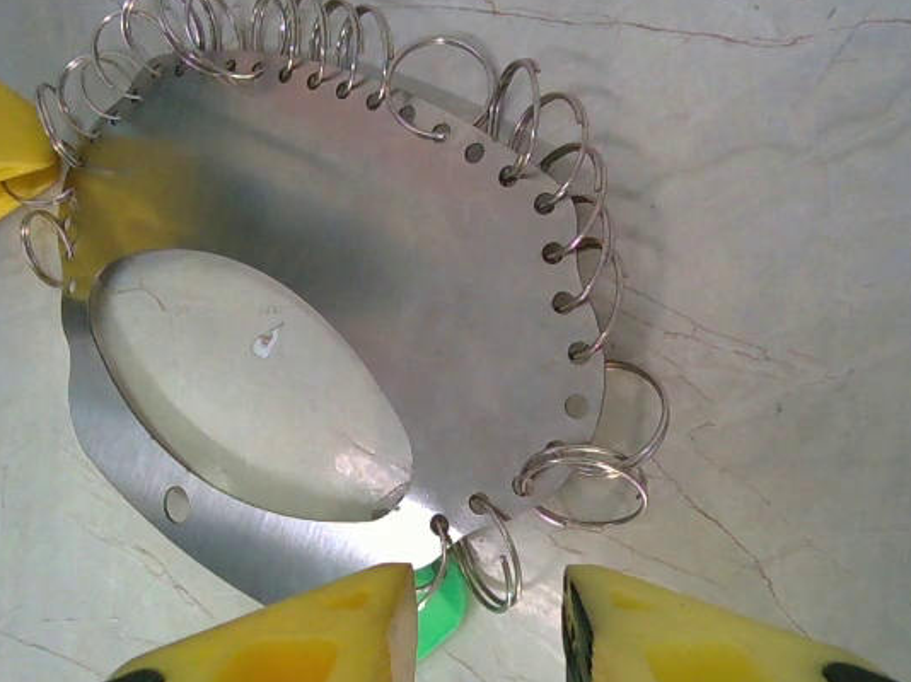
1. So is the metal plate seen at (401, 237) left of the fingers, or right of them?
left
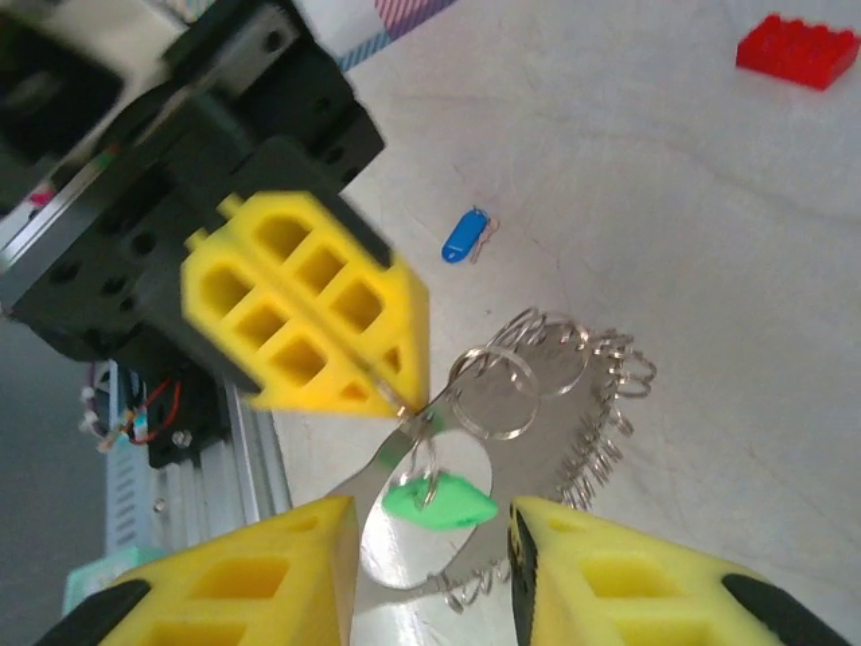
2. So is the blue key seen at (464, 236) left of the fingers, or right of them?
right
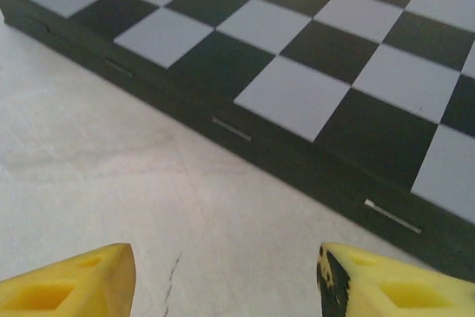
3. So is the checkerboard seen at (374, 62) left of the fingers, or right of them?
right
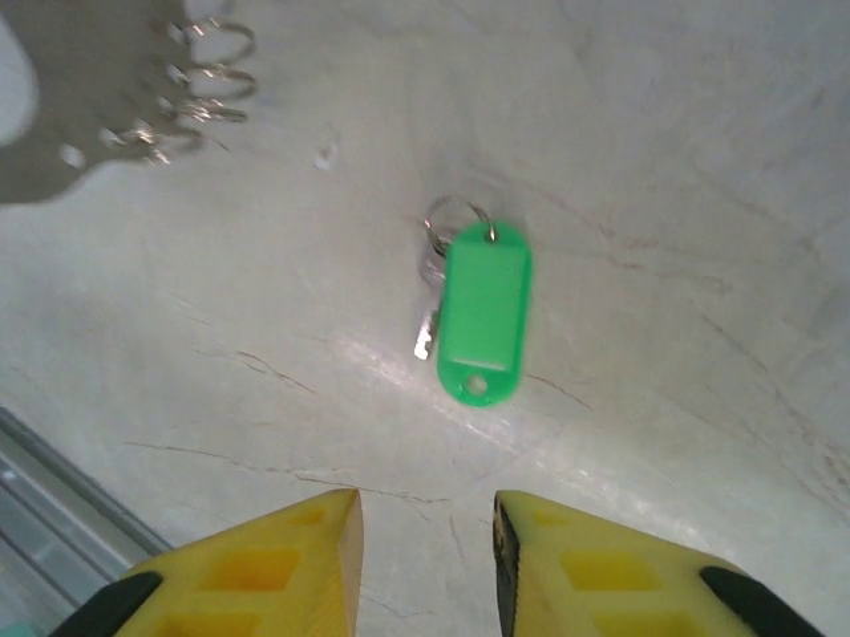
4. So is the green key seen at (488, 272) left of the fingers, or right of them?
right
